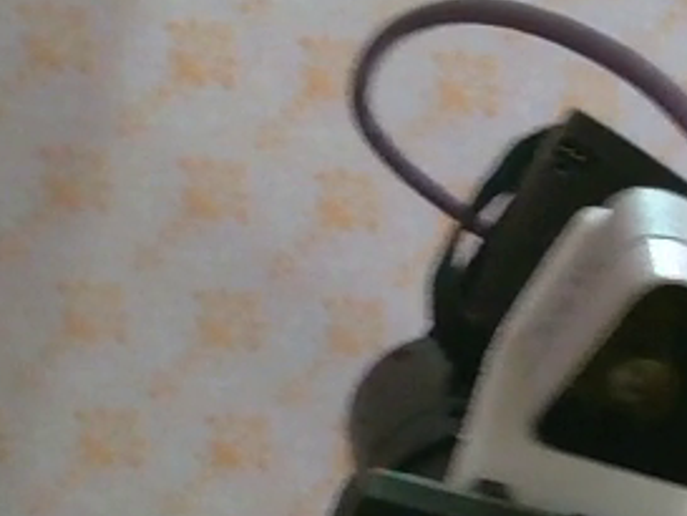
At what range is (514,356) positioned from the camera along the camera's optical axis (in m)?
0.173

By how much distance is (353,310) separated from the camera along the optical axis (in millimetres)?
745

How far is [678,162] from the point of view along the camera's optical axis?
0.734m

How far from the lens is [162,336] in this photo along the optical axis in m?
0.743

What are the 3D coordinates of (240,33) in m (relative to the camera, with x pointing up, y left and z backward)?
(0.155, 0.070, -0.719)

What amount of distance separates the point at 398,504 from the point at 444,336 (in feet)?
0.338

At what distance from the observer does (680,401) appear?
15.2 cm

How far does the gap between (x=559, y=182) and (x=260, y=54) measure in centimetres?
50.7

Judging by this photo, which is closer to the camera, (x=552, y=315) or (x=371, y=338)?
(x=552, y=315)

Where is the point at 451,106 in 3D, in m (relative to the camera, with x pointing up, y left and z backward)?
(0.110, -0.080, -0.728)

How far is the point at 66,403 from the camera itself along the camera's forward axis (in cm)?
74.6

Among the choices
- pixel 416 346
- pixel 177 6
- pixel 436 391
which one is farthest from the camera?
pixel 177 6

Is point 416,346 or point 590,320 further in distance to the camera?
point 416,346

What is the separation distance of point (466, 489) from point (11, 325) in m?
0.609

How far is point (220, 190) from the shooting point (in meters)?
0.731

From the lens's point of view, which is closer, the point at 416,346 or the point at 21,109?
the point at 416,346

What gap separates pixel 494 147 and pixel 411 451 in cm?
52.0

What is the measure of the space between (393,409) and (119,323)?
0.504m

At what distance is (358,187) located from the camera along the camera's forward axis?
734 millimetres

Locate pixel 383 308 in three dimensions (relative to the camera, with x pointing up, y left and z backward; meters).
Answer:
(-0.038, -0.031, -0.746)

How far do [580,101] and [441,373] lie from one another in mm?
500

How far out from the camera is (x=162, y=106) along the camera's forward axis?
2.374 ft

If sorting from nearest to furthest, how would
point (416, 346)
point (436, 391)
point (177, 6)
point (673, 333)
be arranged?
point (673, 333) < point (436, 391) < point (416, 346) < point (177, 6)
